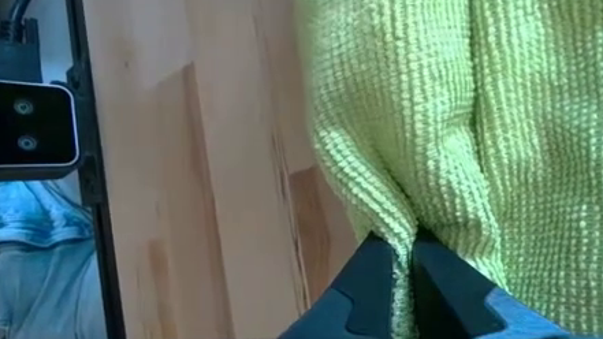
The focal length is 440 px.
sideways move needed to align with the lime-green towel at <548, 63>? Tell me briefly. Roughly 3.2 cm to the right.
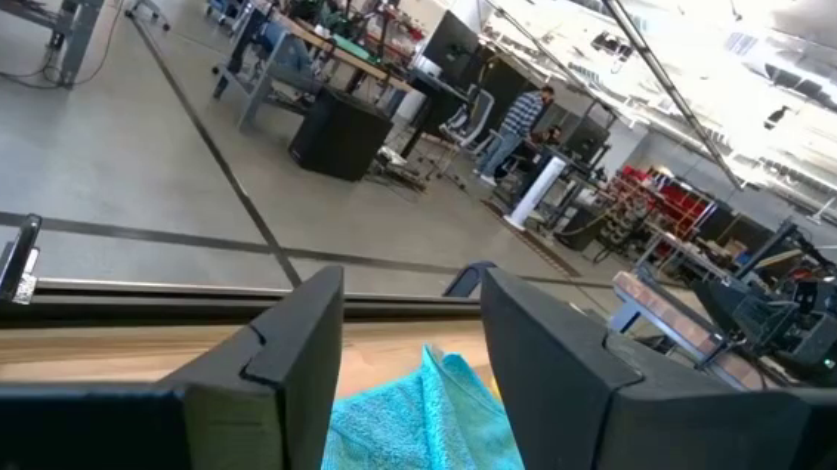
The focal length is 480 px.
sideways move needed to align with the green towel at <425, 423>? Tell me briefly. Roughly 2.6 cm to the right.
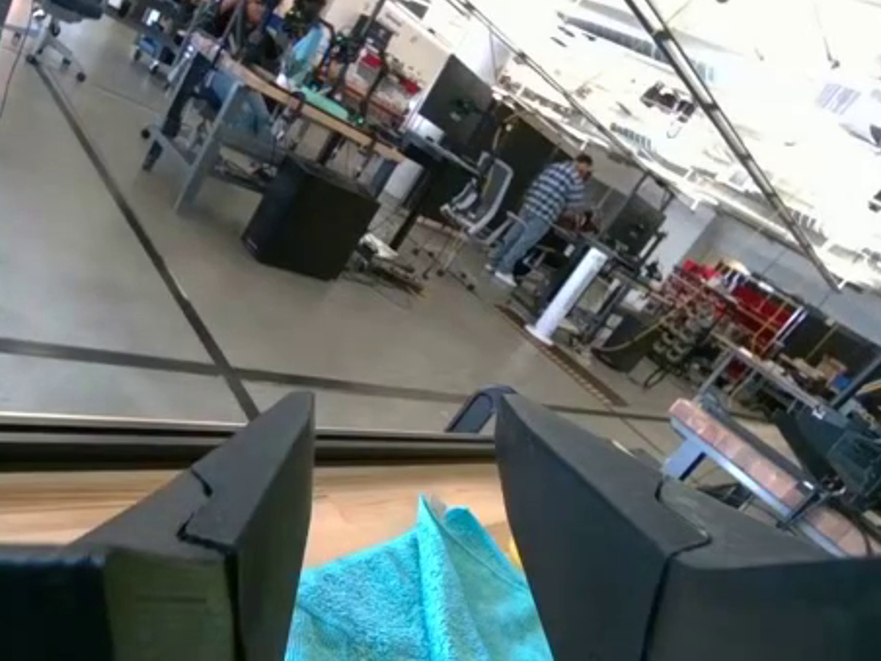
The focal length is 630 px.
sideways move needed to align with the green towel at <421, 599>? Tell me briefly. Roughly 2.7 cm to the right.
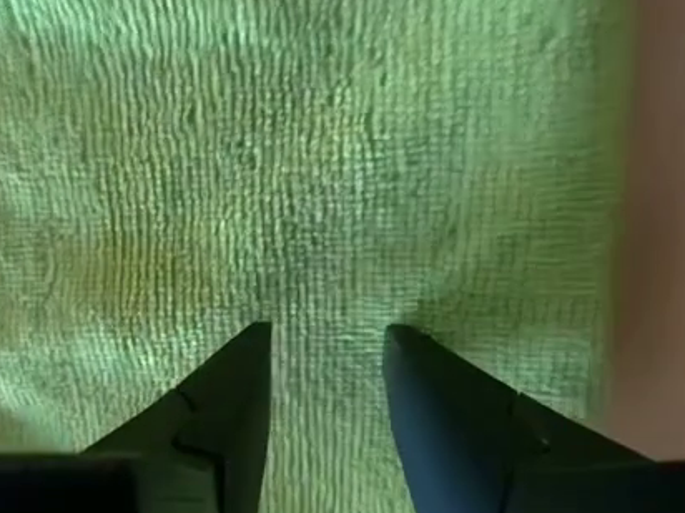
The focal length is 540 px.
sideways move needed to align with the green towel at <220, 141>? Tell me briefly. Roughly 2.4 cm to the left.
